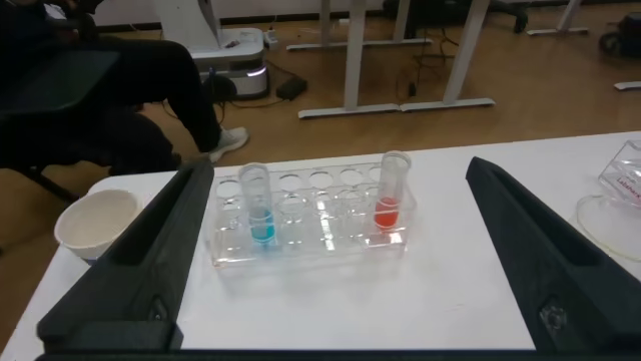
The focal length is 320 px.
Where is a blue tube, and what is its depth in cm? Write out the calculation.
Position in the image: (258, 205)
Opposite edges: (245, 207), (272, 203)
Apparent size = √((272 − 245)² + (207 − 203)²) = 27 px
Physical size ≈ 2.8 cm
Distance = focal length × physical size ÷ apparent size = 320 × 2.8 ÷ 27 = 33.2 cm
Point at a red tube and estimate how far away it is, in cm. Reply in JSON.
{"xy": [390, 196], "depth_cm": 35.3}
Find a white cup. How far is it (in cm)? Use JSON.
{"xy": [95, 221], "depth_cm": 33.0}
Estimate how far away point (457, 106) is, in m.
1.915
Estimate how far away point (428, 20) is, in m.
2.898
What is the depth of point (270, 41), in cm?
250.7
